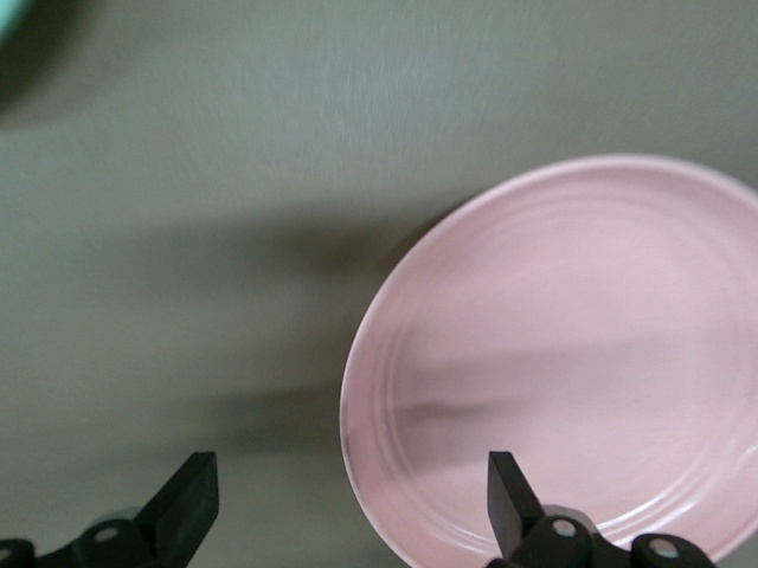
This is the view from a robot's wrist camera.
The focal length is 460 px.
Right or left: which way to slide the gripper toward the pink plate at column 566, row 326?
Right

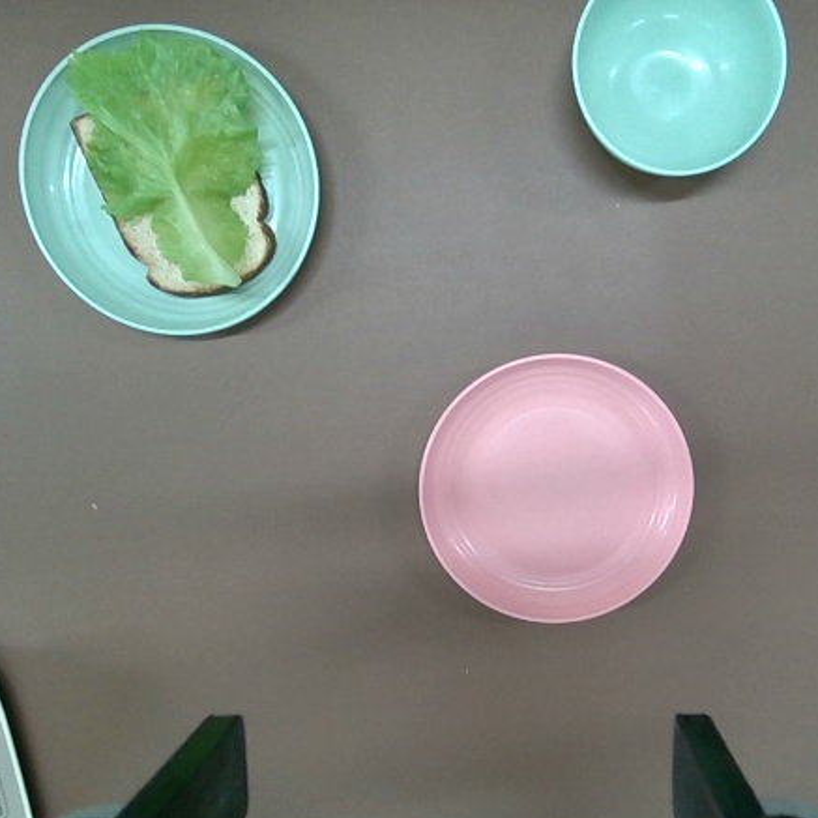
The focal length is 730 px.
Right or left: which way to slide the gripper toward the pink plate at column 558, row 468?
Right

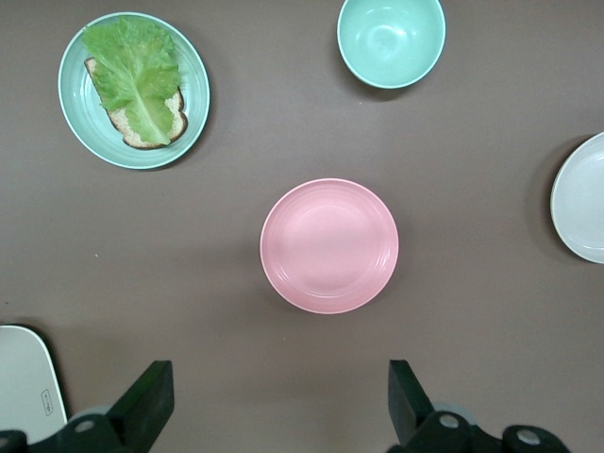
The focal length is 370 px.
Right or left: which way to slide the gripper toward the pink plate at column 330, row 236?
Right

